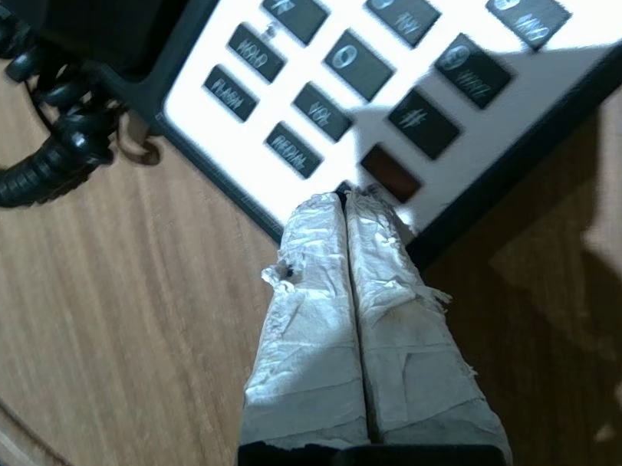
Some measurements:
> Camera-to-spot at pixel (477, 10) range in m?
0.102
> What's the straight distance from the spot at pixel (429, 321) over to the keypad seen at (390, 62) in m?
0.058
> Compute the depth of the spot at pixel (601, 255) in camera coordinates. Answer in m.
0.145
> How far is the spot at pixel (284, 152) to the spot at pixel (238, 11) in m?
0.035
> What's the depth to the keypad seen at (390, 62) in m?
0.111
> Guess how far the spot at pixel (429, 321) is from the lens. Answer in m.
0.088
